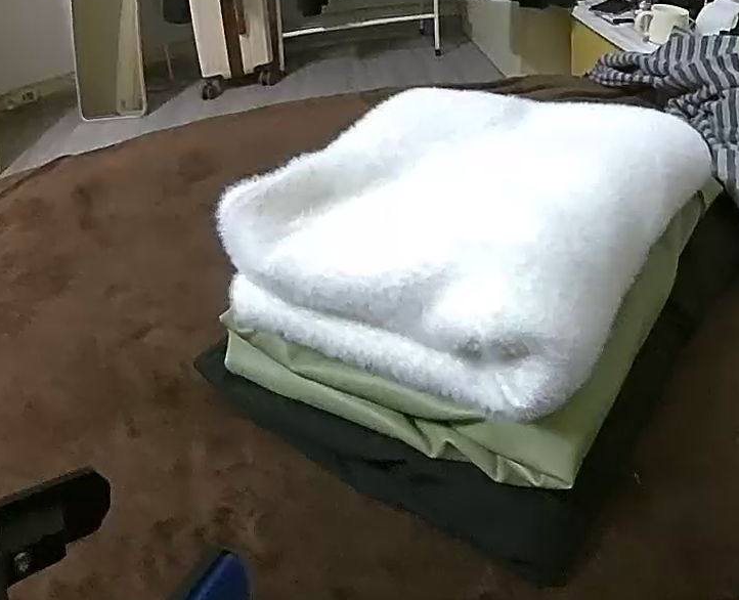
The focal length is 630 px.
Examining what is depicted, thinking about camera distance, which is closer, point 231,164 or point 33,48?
point 231,164

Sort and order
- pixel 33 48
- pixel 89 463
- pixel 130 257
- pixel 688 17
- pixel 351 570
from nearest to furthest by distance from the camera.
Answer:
pixel 351 570
pixel 89 463
pixel 130 257
pixel 688 17
pixel 33 48

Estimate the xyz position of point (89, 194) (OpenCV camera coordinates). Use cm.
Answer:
(-36.9, -14.3, 75.4)

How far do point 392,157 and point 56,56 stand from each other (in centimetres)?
243.8

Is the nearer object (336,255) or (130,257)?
(336,255)

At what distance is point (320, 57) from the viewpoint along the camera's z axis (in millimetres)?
2255

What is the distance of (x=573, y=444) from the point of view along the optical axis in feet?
1.162

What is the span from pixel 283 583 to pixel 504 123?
378 mm

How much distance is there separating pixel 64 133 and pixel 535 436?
225.8 cm

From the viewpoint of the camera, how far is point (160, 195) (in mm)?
723

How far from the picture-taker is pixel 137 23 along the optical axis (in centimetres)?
199.6

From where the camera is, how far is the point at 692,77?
67.9 cm

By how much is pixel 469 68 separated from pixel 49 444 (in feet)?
6.318

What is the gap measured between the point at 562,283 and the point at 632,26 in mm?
1319

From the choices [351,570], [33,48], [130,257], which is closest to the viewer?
[351,570]

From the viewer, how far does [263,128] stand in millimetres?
809

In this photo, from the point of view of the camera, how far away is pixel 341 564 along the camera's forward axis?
367mm

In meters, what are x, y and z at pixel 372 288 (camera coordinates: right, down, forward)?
(0.001, -0.007, 0.395)

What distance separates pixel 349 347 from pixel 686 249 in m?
0.316

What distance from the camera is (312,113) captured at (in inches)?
32.46

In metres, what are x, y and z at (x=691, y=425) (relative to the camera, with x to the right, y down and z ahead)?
(0.235, 0.090, 0.409)

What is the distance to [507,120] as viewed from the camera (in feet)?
1.600

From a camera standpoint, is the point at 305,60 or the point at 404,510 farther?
the point at 305,60
